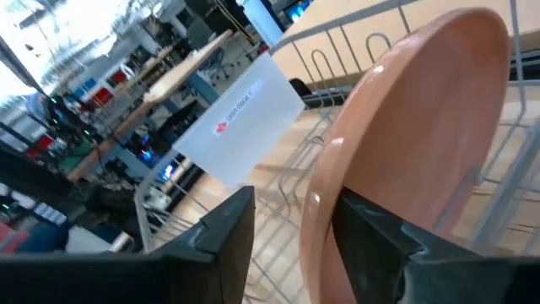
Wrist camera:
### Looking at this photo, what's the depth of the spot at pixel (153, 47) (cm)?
approx. 441.8 cm

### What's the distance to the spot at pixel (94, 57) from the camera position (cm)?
approx. 407.3 cm

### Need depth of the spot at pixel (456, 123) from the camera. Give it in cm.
approx. 17.1 cm

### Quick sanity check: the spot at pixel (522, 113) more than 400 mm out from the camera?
nope

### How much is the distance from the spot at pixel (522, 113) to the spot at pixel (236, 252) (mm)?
approx. 309 mm

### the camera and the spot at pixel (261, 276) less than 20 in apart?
yep

